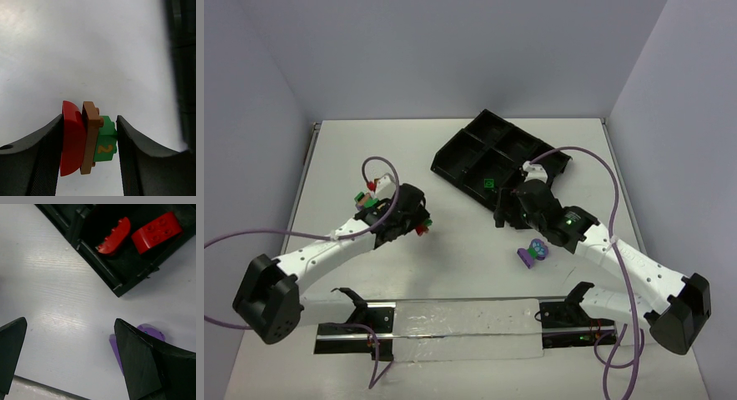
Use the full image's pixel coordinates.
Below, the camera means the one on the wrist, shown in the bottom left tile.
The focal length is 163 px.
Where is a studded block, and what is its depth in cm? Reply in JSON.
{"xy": [156, 230], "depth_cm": 22.2}
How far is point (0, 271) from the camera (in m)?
0.346
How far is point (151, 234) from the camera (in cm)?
22.5
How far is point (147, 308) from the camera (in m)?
0.273
